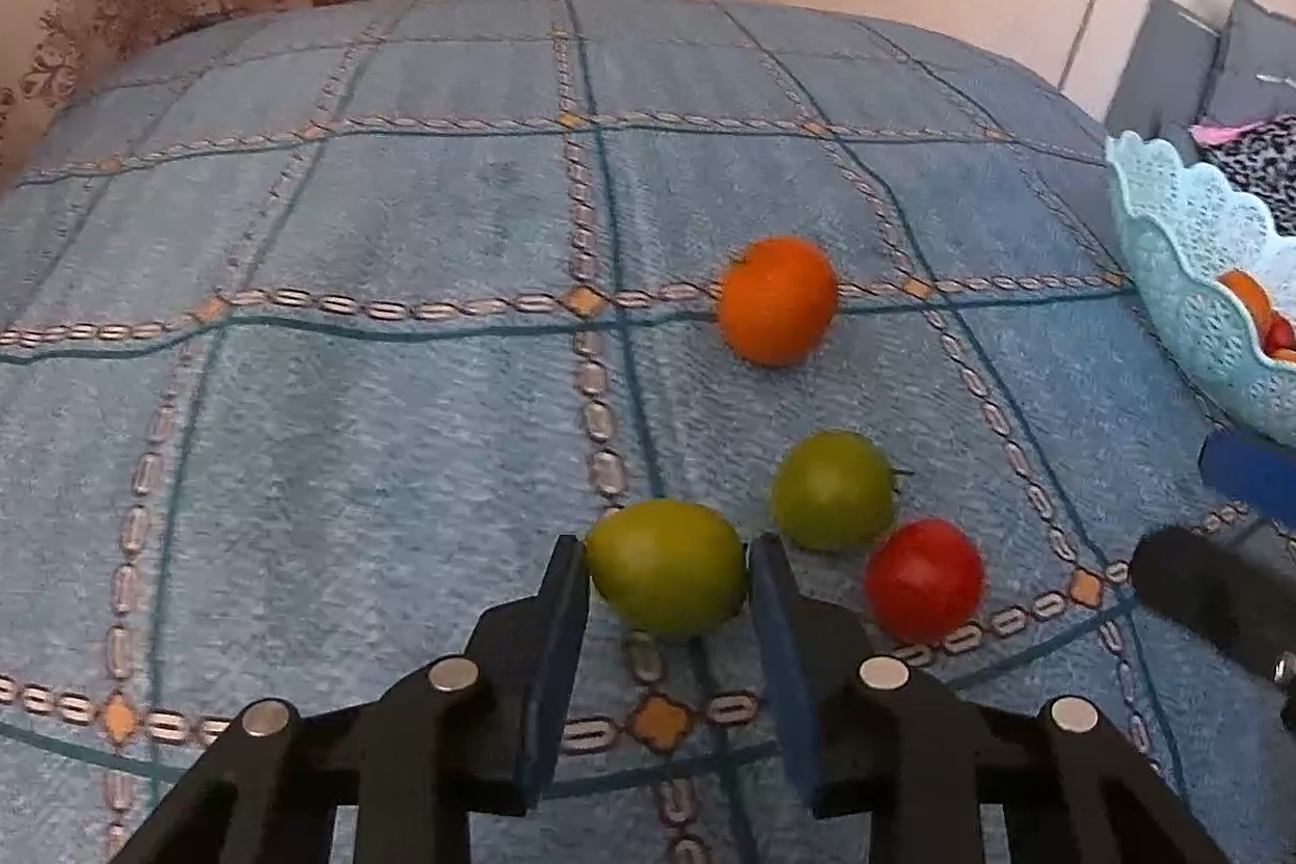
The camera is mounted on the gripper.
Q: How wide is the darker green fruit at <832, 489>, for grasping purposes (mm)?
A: That'd be about 31 millimeters.
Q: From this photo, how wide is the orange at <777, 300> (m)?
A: The orange at <777, 300>: about 0.035 meters.
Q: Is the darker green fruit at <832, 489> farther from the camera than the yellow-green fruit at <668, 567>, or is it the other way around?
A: I'd go with the darker green fruit.
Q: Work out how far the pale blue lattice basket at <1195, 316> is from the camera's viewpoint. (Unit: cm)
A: About 17.8 centimeters.
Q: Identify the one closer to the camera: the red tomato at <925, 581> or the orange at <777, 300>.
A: Going with the red tomato.
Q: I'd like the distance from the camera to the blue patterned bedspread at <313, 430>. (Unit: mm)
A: Roughly 153 millimeters from the viewpoint.
